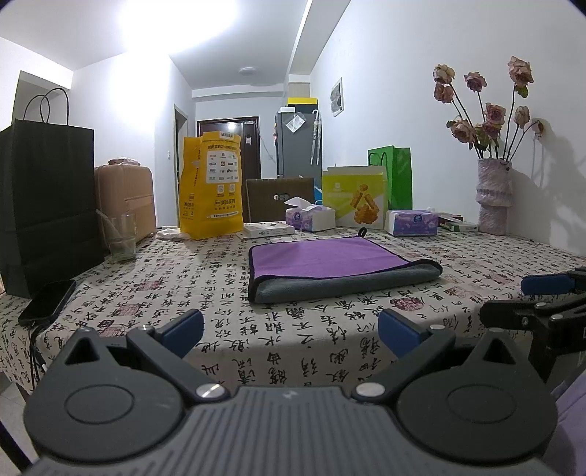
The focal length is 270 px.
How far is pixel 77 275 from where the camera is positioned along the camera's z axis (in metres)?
0.454

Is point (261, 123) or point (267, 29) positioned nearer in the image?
point (267, 29)

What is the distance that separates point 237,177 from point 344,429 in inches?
32.28

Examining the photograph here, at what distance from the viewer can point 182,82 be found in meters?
3.684

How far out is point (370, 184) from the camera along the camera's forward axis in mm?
810

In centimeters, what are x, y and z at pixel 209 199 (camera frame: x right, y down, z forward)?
(-23.4, -12.9, 75.1)

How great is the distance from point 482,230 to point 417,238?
29.4 centimetres

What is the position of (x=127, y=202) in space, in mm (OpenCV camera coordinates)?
(-440, -111, 634)

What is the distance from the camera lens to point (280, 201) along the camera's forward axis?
1.597 m

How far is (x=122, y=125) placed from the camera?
8.326ft

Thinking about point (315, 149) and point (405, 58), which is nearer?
point (405, 58)

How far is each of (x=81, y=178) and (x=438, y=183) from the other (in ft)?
4.540

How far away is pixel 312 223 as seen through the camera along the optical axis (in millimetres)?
807

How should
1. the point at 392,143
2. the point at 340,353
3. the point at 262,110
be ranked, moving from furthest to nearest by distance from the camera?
the point at 262,110 > the point at 392,143 > the point at 340,353

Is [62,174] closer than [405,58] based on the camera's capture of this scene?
Yes

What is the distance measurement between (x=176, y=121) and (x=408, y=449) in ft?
15.013

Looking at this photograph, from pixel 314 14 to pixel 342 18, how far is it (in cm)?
28.4

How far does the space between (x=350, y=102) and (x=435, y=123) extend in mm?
1288

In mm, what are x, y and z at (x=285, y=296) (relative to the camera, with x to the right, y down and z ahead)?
(-8, 69, 354)

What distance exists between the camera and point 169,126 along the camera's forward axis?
10.589ft

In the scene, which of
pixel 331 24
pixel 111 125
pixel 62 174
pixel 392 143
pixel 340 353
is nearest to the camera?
pixel 340 353

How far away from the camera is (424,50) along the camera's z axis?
101.4 centimetres

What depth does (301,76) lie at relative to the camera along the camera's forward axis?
3725 mm
